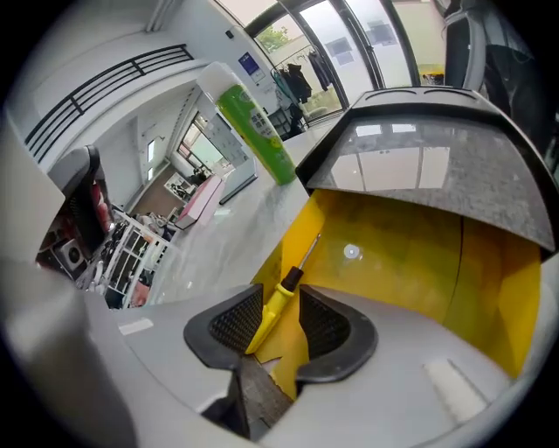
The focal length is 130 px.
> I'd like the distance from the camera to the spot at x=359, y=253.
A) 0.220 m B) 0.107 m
B) 0.107 m
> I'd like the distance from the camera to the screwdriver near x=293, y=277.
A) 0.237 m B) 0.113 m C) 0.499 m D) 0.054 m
B) 0.113 m
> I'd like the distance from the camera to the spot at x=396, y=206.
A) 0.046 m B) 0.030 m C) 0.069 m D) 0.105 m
D) 0.105 m
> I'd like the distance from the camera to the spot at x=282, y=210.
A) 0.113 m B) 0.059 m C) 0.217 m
C) 0.217 m
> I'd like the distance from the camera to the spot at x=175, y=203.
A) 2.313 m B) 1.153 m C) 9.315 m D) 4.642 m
D) 4.642 m
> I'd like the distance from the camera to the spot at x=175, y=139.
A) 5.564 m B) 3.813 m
B) 3.813 m
